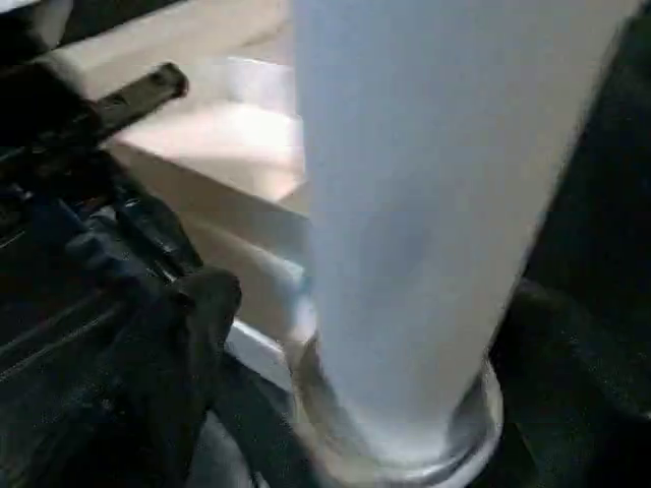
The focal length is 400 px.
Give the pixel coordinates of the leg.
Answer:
(437, 203)

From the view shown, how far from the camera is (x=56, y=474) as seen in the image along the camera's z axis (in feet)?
0.165

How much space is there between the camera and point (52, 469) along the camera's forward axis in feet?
0.165

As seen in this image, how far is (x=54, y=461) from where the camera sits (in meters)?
0.051
